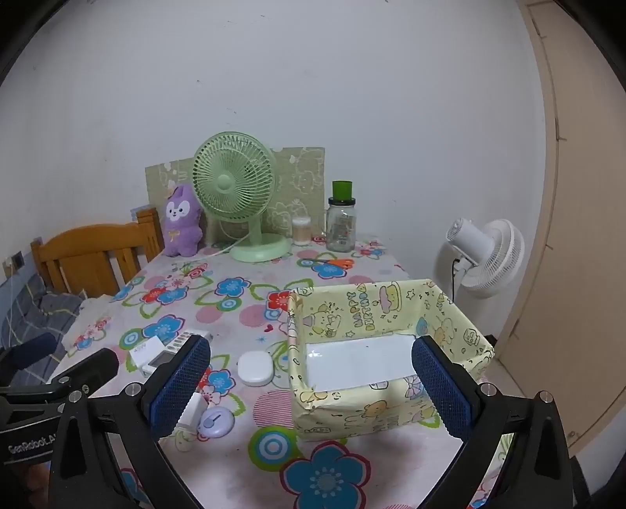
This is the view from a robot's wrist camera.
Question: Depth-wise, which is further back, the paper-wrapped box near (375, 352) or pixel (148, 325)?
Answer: pixel (148, 325)

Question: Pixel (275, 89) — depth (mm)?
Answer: approx. 559 mm

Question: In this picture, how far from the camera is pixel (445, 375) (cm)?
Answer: approx. 7.2 cm

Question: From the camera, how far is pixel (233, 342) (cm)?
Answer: approx. 34.2 cm

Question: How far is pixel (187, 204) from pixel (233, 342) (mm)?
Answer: approx. 476 mm

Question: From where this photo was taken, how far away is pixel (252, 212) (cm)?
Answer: approx. 53.1 cm

